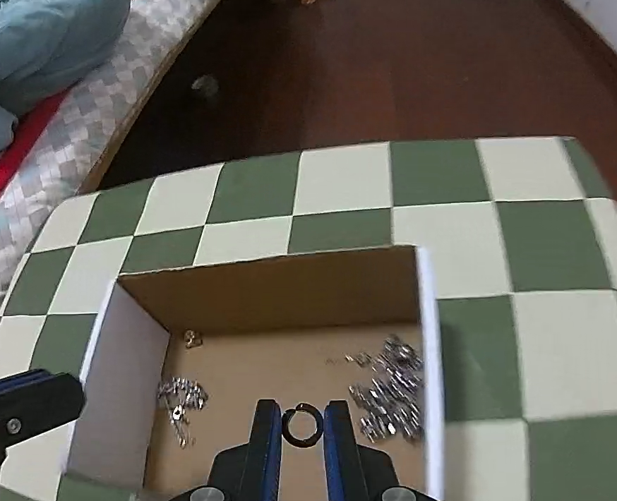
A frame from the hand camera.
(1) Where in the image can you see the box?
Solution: [121, 374]
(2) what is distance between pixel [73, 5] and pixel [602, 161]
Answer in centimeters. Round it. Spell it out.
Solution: one hundred thirteen centimetres
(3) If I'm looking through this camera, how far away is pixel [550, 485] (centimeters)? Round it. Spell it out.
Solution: eighteen centimetres
